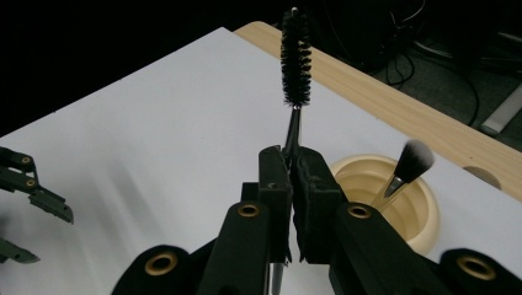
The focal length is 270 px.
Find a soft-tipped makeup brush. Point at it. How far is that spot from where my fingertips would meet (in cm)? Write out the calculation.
Where the fingertips would meet: pixel (281, 163), depth ~ 11.2 cm
Soft-tipped makeup brush: pixel (415, 161), depth ~ 21.4 cm
Forward = object depth - fingertip depth = 21.4 - 11.2 = 10.2 cm
Right of the fingertips ~ 11.5 cm
Down from the fingertips ~ 0.5 cm
Distance = sqrt(forward**2 + right**2 + down**2) = sqrt(10.2**2 + 11.5**2 + 0.5**2) = 15.4 cm
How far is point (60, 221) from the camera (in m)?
0.349
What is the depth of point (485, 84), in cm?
130.2
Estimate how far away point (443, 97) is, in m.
1.286
